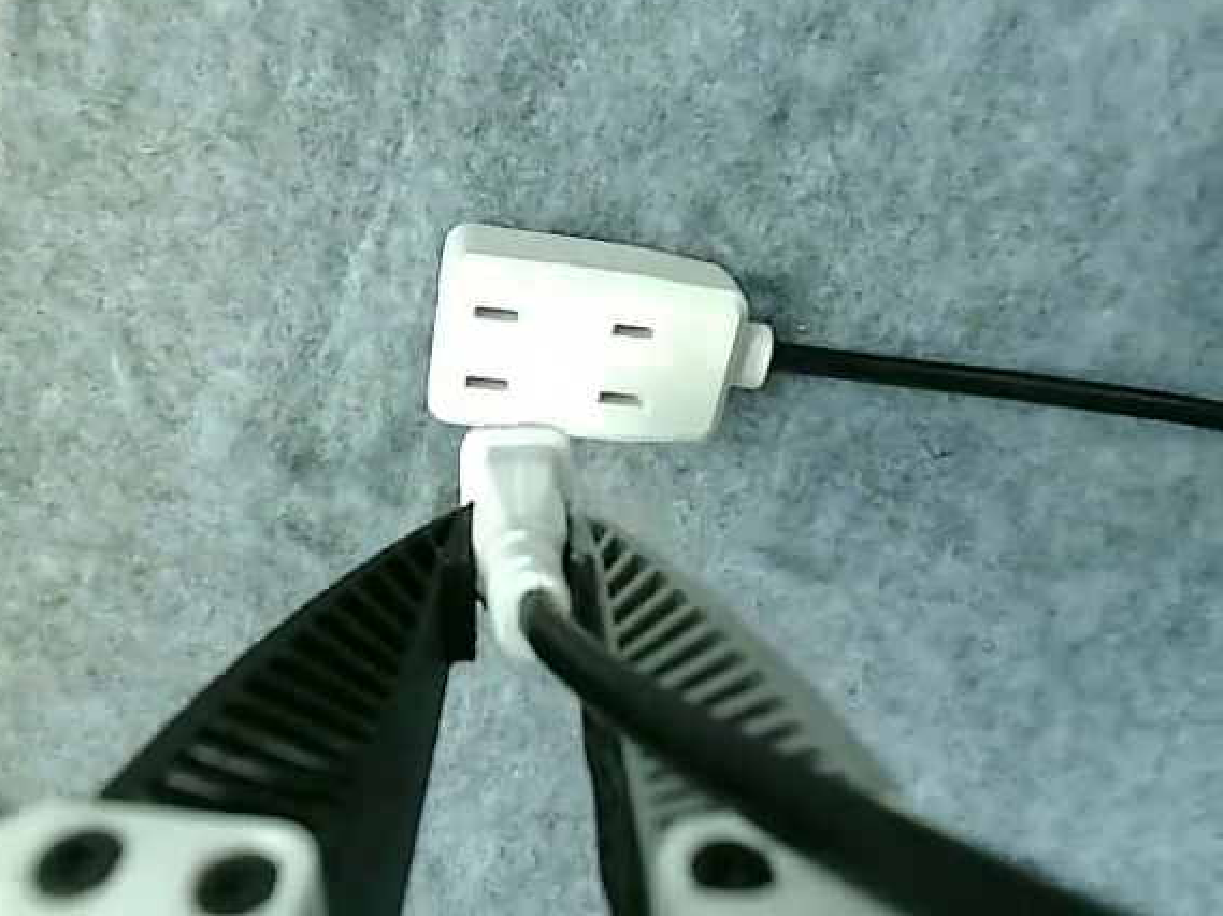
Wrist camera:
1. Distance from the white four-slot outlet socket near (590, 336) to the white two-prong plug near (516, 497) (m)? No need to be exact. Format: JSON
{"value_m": 0.03}
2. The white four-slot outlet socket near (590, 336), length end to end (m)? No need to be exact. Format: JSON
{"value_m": 0.06}
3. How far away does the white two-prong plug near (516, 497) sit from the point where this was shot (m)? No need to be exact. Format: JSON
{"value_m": 0.13}
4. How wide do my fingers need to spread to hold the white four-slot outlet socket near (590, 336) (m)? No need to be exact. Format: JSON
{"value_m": 0.03}
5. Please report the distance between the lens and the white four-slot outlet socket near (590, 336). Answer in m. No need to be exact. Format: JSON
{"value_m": 0.15}
